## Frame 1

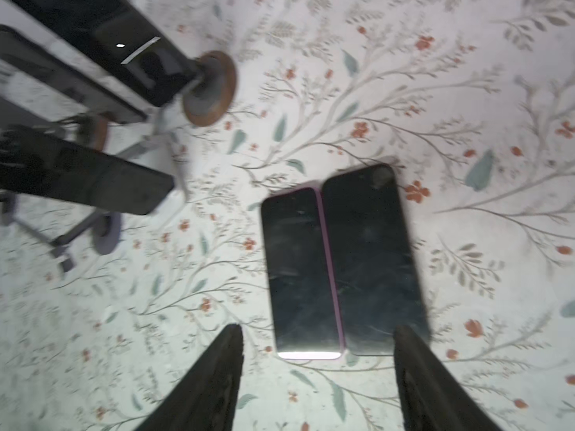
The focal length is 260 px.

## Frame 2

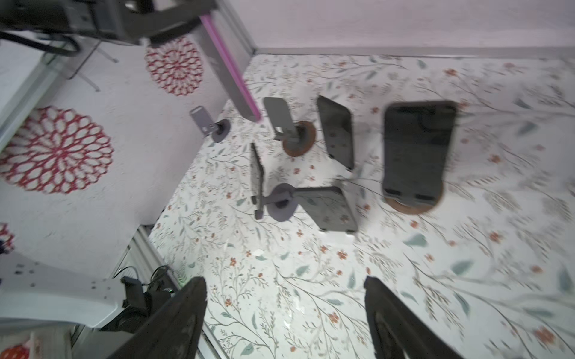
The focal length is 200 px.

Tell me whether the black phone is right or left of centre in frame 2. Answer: right
